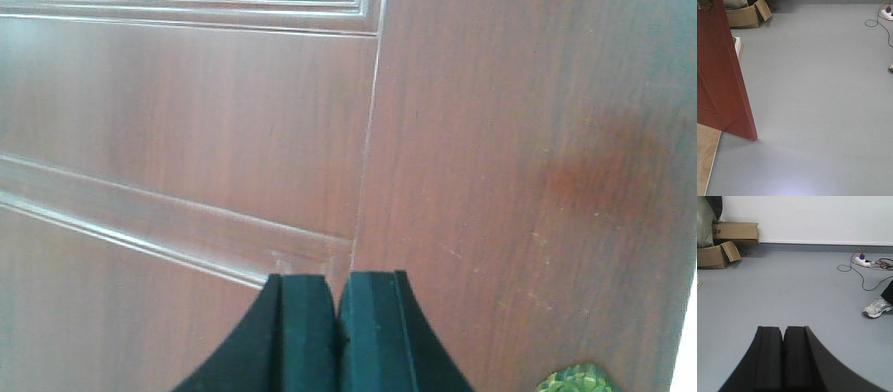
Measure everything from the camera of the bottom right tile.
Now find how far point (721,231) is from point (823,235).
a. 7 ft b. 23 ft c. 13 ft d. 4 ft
d. 4 ft
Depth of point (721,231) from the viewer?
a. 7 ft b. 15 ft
a. 7 ft
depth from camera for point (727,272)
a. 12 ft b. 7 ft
b. 7 ft
